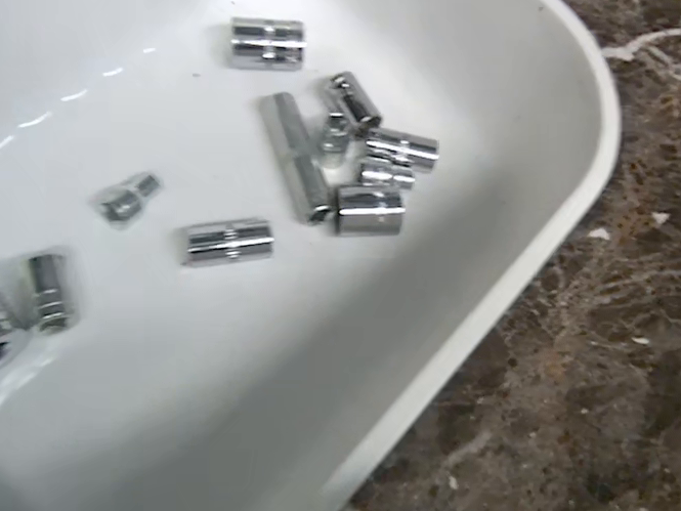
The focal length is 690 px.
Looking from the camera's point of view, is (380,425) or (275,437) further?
(275,437)

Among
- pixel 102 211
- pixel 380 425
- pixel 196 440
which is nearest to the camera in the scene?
pixel 380 425

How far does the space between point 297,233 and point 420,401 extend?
0.313 feet

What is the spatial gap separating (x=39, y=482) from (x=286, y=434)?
0.212ft

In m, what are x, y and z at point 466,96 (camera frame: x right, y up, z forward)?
(0.046, 0.053, 0.240)

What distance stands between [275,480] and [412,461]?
0.041m

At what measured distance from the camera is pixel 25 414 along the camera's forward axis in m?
0.202

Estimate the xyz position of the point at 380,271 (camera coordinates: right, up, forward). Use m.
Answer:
(0.014, -0.005, 0.228)

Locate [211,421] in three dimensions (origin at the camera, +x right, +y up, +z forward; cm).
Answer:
(-3.5, -4.4, 20.6)

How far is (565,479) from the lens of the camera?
0.213m

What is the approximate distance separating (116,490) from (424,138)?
5.54 inches

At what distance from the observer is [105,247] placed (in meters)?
0.223

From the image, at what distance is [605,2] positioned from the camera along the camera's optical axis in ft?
0.986

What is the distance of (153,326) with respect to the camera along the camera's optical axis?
0.215 metres

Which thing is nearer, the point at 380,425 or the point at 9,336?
the point at 380,425

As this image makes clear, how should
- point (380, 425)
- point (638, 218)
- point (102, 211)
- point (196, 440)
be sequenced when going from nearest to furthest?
point (380, 425), point (196, 440), point (102, 211), point (638, 218)

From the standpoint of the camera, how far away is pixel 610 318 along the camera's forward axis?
23.7 centimetres

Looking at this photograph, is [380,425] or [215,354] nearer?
[380,425]

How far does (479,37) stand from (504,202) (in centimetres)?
5.2

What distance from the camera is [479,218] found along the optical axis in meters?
0.232

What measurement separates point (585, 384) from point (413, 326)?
6.4 centimetres

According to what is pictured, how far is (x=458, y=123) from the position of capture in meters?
0.246

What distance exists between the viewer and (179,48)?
253mm
